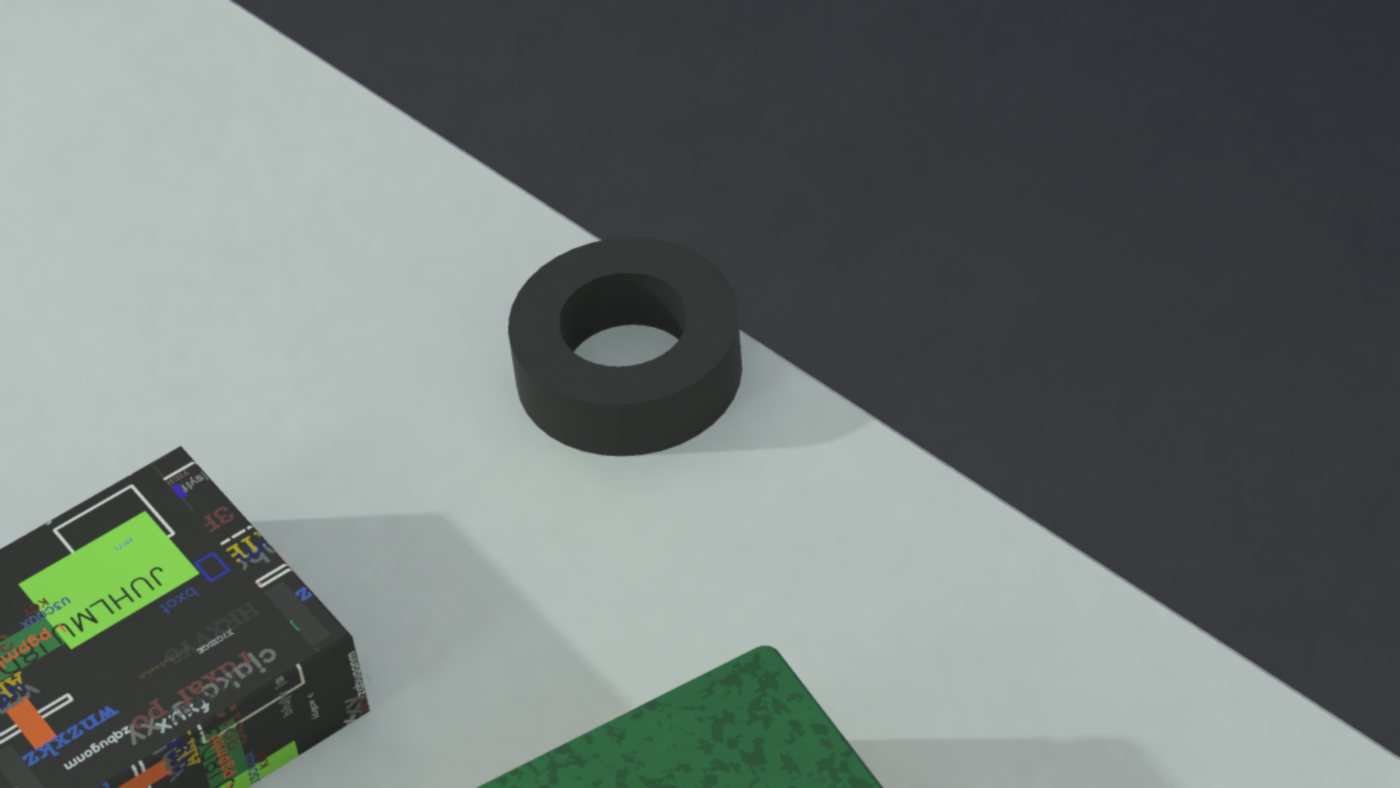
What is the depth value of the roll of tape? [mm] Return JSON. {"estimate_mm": 742}
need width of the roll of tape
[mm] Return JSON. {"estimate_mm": 56}
